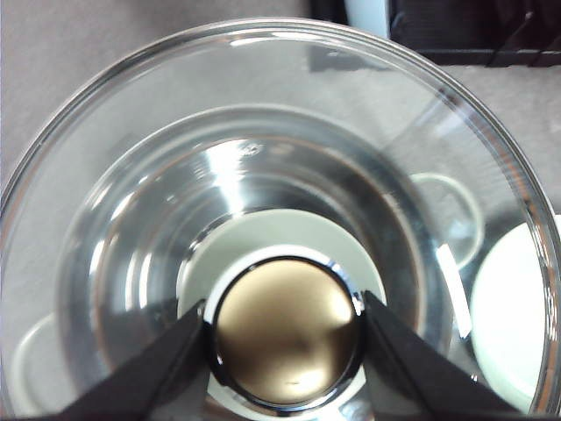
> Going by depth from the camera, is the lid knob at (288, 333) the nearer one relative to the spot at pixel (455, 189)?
Yes.
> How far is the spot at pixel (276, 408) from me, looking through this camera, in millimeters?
108mm from the camera.
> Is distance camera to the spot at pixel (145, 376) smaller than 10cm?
Yes.
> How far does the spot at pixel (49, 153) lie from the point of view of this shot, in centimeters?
About 16.7cm from the camera.
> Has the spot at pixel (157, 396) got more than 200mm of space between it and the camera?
No.
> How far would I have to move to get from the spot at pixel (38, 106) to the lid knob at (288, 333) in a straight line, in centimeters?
Around 39.7cm, point to point.
